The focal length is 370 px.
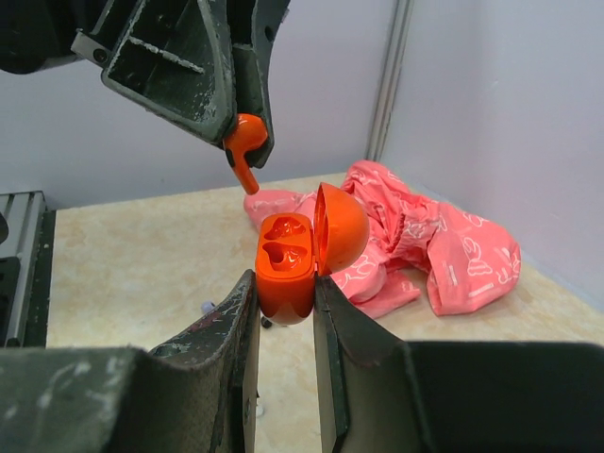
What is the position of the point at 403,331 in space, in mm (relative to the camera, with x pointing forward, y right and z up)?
(470, 129, -130)

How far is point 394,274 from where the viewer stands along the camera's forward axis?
55.4cm

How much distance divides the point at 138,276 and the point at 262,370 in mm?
229

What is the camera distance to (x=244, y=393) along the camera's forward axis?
0.093 metres

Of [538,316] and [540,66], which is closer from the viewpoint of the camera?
[538,316]

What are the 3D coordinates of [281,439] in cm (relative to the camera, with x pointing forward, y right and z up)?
(34.2, -1.9, -19.6)

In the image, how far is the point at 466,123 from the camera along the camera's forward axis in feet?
2.331

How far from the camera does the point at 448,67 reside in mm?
726

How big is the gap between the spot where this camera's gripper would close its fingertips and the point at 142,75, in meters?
0.117

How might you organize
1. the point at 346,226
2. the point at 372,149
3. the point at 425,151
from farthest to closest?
the point at 372,149 → the point at 425,151 → the point at 346,226

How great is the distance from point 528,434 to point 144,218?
668mm

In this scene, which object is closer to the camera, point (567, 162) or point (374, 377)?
point (374, 377)

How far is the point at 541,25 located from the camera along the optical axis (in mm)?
559

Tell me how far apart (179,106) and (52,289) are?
1.445 feet

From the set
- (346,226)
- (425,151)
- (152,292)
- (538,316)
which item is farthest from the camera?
(425,151)

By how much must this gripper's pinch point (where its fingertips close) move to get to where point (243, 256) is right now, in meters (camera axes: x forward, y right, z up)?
(0.420, -0.087, -0.021)

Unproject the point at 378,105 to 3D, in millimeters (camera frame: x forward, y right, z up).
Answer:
(887, 185, 299)

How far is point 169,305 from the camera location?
1.541 ft

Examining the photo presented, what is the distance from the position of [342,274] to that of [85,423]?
0.448 m

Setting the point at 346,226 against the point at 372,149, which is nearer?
the point at 346,226

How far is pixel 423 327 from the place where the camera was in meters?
0.478

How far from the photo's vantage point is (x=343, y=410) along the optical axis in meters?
0.062

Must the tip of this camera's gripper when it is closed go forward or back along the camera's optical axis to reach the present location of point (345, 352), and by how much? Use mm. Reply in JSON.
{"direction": "back", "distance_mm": 78}

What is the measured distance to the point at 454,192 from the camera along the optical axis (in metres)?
0.768

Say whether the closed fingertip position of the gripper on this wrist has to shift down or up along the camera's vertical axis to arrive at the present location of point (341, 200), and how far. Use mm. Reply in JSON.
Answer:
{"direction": "up", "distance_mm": 30}

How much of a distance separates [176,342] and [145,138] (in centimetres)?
70.8

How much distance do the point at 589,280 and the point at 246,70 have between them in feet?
2.063
